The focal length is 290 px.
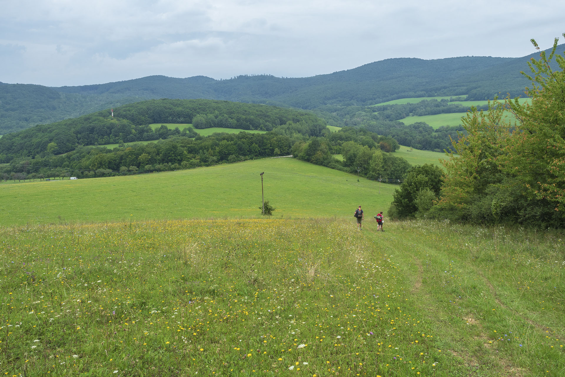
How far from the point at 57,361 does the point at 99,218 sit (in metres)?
43.4

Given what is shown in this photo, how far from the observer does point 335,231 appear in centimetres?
1791

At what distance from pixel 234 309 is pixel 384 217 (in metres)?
42.3

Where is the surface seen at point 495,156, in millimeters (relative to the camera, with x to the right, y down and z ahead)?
(17195, -2599, 23750)

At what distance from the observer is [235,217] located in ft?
117

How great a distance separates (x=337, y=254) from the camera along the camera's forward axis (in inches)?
483

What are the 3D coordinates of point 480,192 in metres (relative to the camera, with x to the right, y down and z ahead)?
(16.36, 0.30, 24.34)

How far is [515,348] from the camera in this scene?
5738mm

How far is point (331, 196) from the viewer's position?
6912 cm

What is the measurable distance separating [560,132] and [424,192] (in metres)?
20.7

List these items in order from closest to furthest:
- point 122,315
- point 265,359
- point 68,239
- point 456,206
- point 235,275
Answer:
point 265,359, point 122,315, point 235,275, point 68,239, point 456,206

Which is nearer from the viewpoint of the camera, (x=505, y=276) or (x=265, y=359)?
(x=265, y=359)

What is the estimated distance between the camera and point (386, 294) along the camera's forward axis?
8.38 m

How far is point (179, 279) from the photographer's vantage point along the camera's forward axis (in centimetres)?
880

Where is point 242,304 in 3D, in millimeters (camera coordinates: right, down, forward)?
(-1029, 2975, 7547)

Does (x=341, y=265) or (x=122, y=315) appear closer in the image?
(x=122, y=315)

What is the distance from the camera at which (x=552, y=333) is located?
6324 mm

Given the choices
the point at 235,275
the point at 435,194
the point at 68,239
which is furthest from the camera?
the point at 435,194

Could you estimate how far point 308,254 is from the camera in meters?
11.9

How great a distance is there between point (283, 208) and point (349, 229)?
121 ft

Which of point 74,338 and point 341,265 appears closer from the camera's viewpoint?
point 74,338

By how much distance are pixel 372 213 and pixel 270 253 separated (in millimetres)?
44935

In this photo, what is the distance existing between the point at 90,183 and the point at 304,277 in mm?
76830
